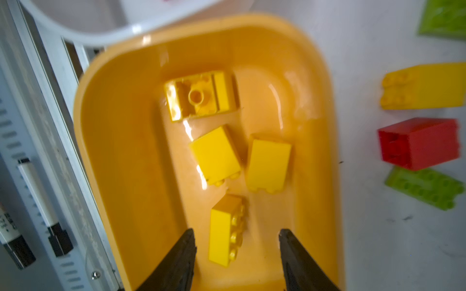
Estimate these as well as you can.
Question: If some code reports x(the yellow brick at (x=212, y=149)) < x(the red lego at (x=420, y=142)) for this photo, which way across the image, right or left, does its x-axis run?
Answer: right

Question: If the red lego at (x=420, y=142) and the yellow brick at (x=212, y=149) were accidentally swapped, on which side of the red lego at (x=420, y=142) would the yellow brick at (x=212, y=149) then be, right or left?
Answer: right

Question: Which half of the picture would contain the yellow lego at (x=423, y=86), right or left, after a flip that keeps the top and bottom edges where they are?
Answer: left

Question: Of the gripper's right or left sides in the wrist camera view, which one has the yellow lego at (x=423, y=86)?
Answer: right

